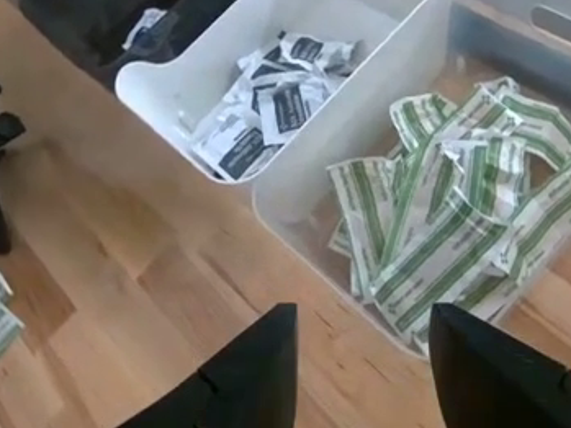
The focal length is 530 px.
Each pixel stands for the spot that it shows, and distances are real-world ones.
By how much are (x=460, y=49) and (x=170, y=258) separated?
9.53 inches

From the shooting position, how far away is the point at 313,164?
30.5 centimetres

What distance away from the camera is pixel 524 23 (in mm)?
301

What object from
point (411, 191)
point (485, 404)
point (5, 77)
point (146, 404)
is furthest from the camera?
point (5, 77)

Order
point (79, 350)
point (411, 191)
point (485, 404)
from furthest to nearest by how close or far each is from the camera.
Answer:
point (79, 350)
point (411, 191)
point (485, 404)

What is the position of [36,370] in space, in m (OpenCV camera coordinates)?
(-0.171, 0.108, 0.373)

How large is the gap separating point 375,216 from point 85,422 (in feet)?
0.748

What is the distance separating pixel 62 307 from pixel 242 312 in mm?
140

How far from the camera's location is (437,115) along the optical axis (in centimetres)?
32.2

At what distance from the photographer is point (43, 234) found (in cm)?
42.3

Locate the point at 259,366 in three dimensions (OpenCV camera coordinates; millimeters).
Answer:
(-4, 22, 75)

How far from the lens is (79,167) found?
17.35 inches

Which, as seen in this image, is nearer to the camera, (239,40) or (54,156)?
(239,40)

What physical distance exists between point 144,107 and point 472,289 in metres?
0.235

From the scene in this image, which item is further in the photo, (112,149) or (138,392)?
(112,149)

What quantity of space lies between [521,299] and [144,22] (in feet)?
1.265

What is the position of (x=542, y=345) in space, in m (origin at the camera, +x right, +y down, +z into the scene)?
(0.139, 0.071, 0.275)

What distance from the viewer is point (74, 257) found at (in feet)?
1.324

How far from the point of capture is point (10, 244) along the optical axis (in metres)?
0.429

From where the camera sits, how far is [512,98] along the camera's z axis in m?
0.310

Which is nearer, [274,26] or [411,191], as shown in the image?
[411,191]

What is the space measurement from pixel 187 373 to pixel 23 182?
232mm

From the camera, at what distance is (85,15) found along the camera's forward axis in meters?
0.460
